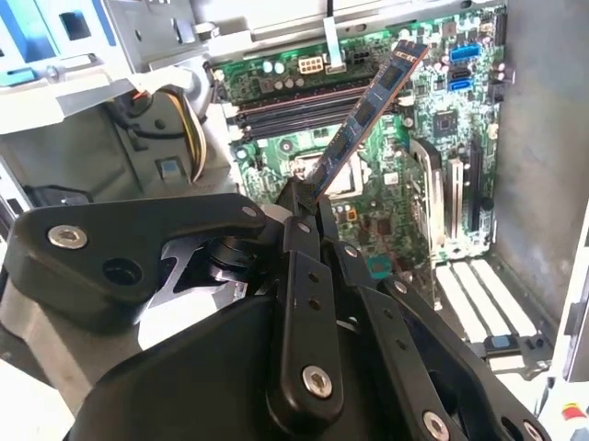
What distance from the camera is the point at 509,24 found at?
289 millimetres

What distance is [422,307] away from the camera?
10.9 centimetres

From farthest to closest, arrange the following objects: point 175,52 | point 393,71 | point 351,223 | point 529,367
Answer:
point 351,223, point 529,367, point 175,52, point 393,71

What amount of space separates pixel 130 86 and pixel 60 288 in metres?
0.242

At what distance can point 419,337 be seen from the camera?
10.0 cm

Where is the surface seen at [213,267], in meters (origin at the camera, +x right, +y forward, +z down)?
(-0.023, 0.106, 0.014)

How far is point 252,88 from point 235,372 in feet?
0.964

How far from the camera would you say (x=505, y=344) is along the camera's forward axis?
0.954 feet

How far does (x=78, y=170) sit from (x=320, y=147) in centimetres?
20.4

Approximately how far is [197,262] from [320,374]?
53mm

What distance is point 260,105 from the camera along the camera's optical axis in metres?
0.320

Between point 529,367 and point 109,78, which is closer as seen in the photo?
point 109,78

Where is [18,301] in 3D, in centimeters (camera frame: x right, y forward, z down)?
(-5.0, 6.6, 1.5)

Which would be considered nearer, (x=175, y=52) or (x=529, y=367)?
(x=175, y=52)

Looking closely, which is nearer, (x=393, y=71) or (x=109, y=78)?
(x=393, y=71)

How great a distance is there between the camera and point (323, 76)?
0.308 m

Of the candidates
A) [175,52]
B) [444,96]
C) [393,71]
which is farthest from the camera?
[444,96]

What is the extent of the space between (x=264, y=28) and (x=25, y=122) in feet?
0.661

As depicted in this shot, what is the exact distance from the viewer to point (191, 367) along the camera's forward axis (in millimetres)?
62

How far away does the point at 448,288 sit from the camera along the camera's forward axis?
373 millimetres

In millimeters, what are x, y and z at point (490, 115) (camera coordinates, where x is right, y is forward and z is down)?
(178, 327, -95)

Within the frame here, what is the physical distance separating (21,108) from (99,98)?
4.7 centimetres

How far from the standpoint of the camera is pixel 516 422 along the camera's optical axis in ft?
0.249
